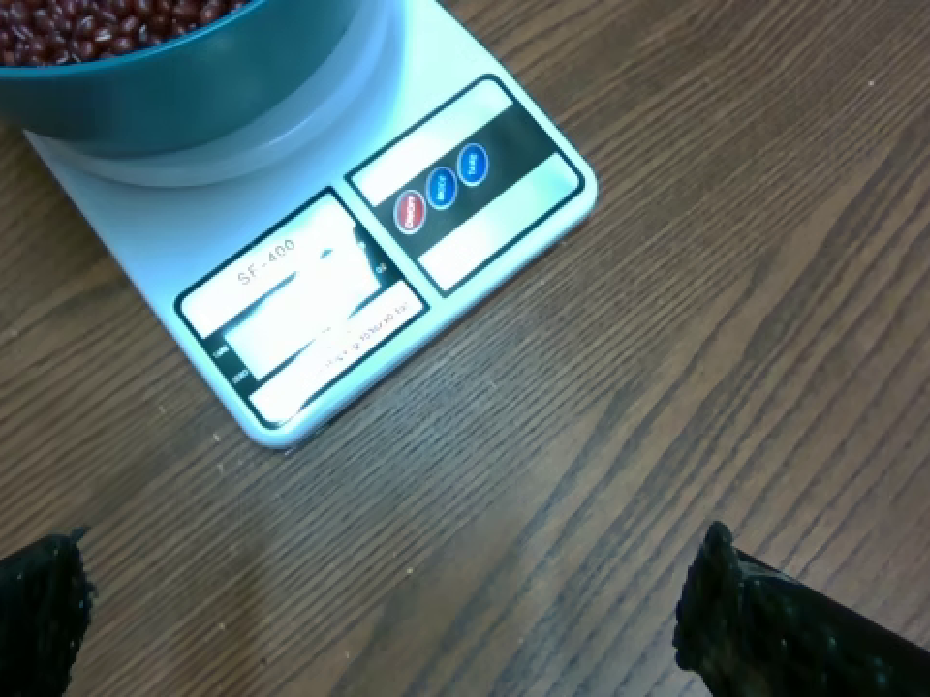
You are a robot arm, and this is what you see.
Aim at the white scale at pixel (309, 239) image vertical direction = up
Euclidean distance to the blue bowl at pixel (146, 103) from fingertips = 5.2 inches
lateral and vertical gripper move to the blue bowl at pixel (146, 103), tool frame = left: 2.5 inches, up: 2.3 inches
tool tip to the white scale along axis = 5.5 inches
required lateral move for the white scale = left
